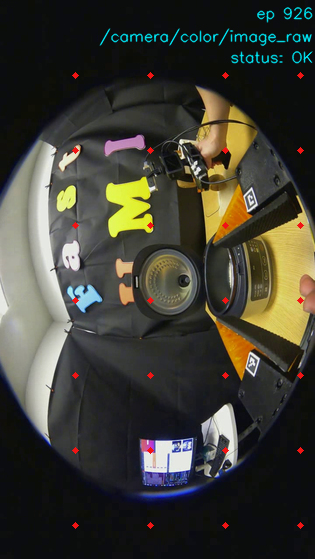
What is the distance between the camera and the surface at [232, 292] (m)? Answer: 0.238
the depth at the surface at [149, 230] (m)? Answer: 0.719
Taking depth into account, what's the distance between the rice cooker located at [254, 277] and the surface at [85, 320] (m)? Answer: 1.307
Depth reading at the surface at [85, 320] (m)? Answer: 1.027
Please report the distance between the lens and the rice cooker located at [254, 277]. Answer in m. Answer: 0.193
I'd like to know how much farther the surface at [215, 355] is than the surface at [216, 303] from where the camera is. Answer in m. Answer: 0.446
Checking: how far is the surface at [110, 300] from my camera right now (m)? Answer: 0.923
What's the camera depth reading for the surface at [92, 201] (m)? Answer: 0.639
